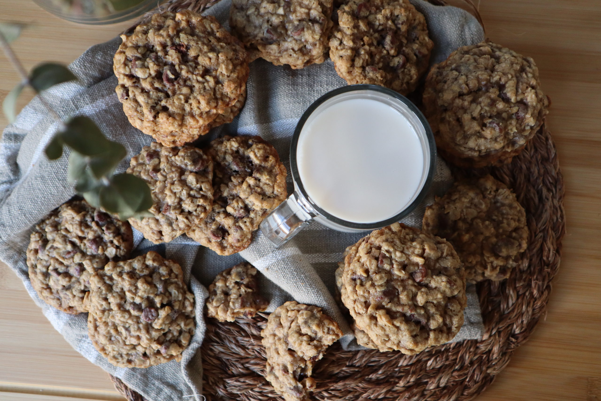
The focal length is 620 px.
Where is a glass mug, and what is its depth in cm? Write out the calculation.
Position in the image: (309, 207)
Edge pixels: (268, 239), (415, 106)
Size in the image = √((415 - 268)² + (239 - 106)²) = 198 px
Actual size ≈ 8.5 cm
Distance = focal length · actual size / size in the image = 620 · 8.5 / 198 = 26.6 cm
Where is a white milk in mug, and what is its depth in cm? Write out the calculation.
Position in the image: (356, 163)
Edge pixels: (269, 239), (417, 109)
Size in the image = √((417 - 269)² + (239 - 109)²) = 197 px
Actual size ≈ 8.5 cm
Distance = focal length · actual size / size in the image = 620 · 8.5 / 197 = 26.8 cm
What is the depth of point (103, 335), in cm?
28.2
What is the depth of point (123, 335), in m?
0.28
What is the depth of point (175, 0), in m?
0.31
